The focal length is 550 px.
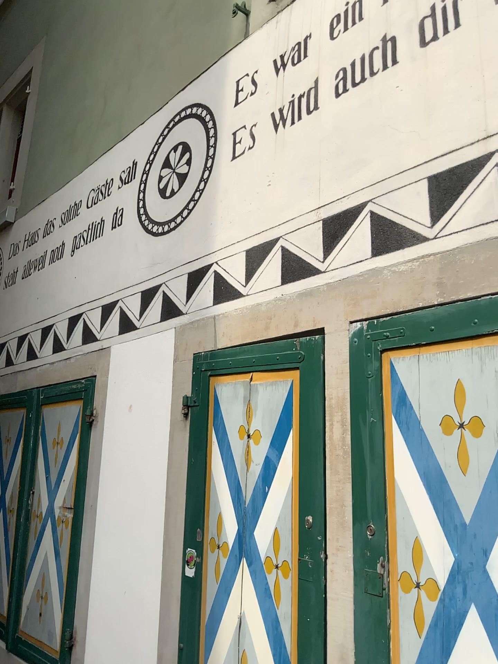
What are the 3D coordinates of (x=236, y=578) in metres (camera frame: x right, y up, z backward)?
(-0.04, -0.92, -2.01)

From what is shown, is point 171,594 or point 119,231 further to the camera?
point 119,231

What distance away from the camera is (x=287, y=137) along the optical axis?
7.15 feet

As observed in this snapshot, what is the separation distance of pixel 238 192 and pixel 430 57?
3.07 ft

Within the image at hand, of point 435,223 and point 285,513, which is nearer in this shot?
point 435,223

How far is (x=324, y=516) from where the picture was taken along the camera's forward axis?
1.73m

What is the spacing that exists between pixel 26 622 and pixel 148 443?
1541 millimetres

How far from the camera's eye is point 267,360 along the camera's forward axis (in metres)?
2.05

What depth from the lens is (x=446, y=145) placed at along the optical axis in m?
1.62

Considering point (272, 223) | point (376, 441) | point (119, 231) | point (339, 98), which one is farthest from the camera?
point (119, 231)

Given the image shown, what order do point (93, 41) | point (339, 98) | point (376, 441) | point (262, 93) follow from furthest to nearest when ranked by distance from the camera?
1. point (93, 41)
2. point (262, 93)
3. point (339, 98)
4. point (376, 441)

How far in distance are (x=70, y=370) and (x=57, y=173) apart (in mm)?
1808

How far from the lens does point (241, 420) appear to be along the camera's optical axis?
6.97 feet

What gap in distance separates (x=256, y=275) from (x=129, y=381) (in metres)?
1.01

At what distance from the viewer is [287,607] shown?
180 cm

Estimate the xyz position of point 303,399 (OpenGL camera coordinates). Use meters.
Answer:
(0.19, -0.26, -1.89)

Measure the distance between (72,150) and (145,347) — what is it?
7.15 ft

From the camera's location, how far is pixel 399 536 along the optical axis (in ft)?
5.02

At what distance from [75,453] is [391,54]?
252cm

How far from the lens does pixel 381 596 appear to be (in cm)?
154

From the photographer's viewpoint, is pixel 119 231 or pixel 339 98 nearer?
pixel 339 98

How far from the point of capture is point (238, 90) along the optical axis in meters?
2.53

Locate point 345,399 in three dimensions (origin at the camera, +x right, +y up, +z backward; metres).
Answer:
(0.31, -0.24, -1.76)
